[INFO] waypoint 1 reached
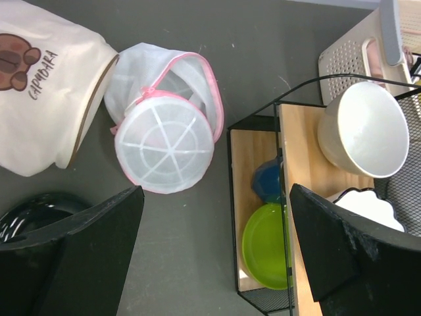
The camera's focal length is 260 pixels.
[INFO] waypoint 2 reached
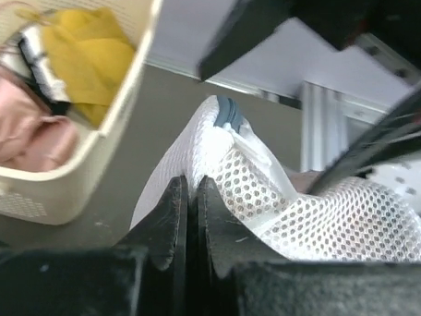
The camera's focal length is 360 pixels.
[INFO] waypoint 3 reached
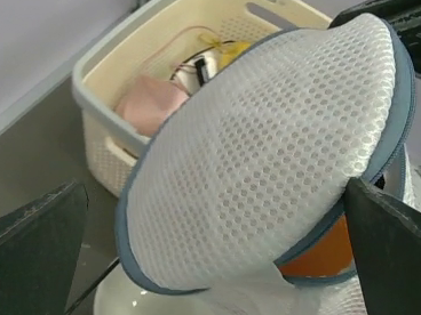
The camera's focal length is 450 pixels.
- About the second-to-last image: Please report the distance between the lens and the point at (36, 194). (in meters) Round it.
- 0.38 meters.
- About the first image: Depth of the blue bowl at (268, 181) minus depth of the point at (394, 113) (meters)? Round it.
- 0.08 meters.
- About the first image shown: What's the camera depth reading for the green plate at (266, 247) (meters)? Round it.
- 0.46 meters.
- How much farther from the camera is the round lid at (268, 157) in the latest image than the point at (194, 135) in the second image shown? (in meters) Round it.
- 0.02 meters.
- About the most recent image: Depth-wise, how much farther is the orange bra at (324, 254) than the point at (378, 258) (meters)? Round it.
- 0.06 meters.
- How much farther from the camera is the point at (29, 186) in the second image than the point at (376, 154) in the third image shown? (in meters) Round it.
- 0.20 meters.
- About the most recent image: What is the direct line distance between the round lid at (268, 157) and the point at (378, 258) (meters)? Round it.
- 0.07 meters.
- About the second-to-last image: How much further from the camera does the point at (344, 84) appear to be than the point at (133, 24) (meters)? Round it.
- 0.16 meters.
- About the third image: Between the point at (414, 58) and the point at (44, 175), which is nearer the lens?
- The point at (414, 58).
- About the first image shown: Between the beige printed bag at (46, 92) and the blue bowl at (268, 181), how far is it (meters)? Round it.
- 0.31 meters.
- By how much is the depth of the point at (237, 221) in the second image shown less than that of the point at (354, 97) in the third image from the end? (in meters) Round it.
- 0.22 meters.
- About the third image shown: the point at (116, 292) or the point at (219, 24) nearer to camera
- The point at (116, 292).
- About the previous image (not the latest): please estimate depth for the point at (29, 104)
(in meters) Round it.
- 0.50 meters.
